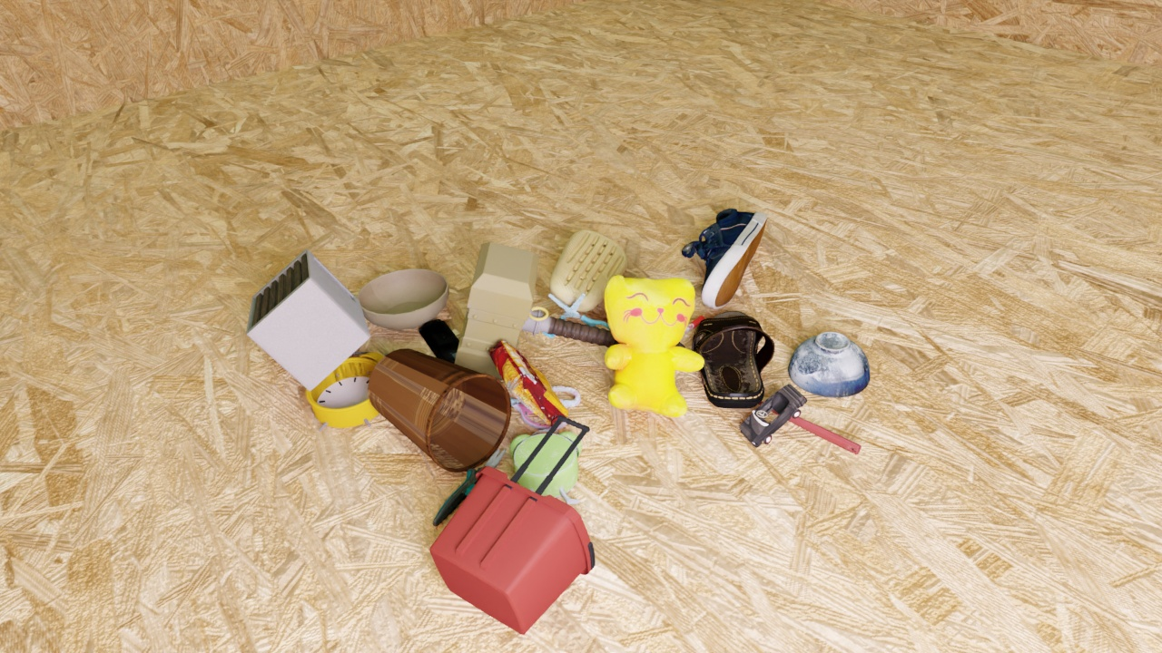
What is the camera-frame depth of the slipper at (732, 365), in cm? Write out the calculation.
Opposite edges: (732, 311), (732, 408)
Actual size across the view ≈ 13.9 cm
Size in the image = 408 − 311 = 97 px
Focal length ≈ 830 px
Distance = focal length × actual size ÷ size in the image = 830 × 13.9 ÷ 97 = 118.9 cm
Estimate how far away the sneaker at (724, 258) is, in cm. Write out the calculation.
Opposite edges: (756, 212), (709, 308)
Actual size across the view ≈ 18.2 cm
Size in the image = √((756 − 709)² + (308 − 212)²) = 107 px
Distance = focal length × actual size ÷ size in the image = 830 × 18.2 ÷ 107 = 141.2 cm
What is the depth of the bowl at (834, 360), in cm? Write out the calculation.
Opposite edges: (788, 366), (869, 366)
Actual size across the view ≈ 11.6 cm
Size in the image = 869 − 788 = 81 px
Distance = focal length × actual size ÷ size in the image = 830 × 11.6 ÷ 81 = 118.9 cm
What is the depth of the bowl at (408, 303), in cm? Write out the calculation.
Opposite edges: (358, 298), (448, 289)
Actual size across the view ≈ 15.2 cm
Size in the image = √((448 − 358)² + (298 − 289)²) = 90 px
Distance = focal length × actual size ÷ size in the image = 830 × 15.2 ÷ 90 = 140.2 cm
